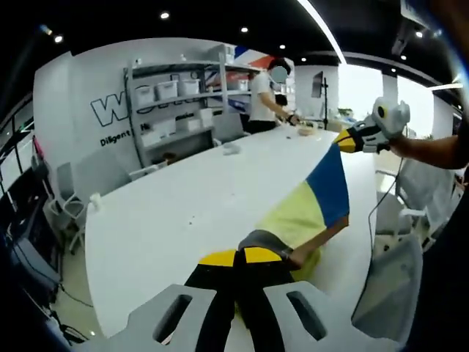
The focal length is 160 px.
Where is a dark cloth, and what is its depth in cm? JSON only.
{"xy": [256, 126], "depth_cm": 167.6}
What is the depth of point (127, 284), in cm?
28.1
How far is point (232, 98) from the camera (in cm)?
327.8
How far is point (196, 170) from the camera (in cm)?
89.9
